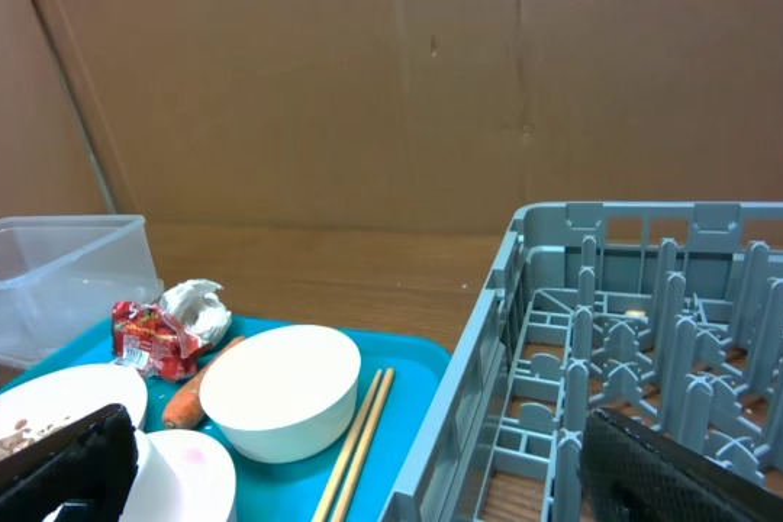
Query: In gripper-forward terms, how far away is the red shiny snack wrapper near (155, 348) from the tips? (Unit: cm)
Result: around 30.5 cm
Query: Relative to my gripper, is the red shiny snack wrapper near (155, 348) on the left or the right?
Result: left
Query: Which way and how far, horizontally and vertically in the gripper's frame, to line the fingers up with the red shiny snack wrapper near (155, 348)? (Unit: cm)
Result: left: 19.7 cm and down: 19.7 cm
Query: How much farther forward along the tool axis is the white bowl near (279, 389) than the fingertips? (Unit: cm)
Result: around 20.1 cm
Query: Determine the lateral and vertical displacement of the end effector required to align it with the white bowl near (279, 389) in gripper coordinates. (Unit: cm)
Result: left: 5.8 cm and down: 15.9 cm
